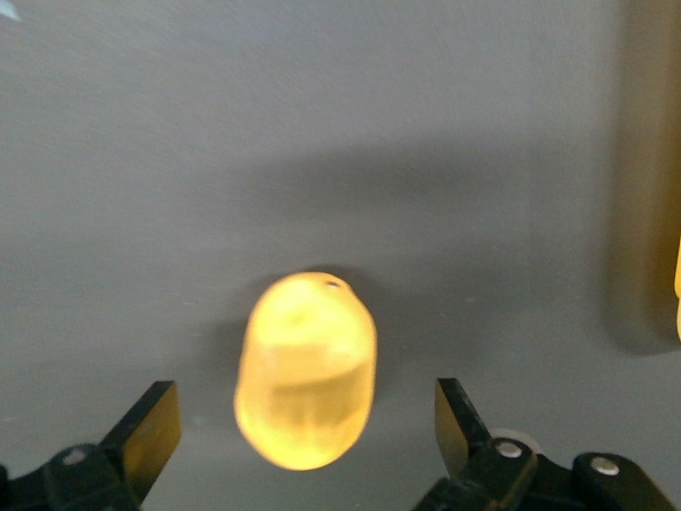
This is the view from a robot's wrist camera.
Along the gripper's pointing direction, the potato lies ahead of the fingertips by 0.015m.
The lateral and vertical move bringing the gripper in line with the potato is 0.002m to the left and 0.009m up.
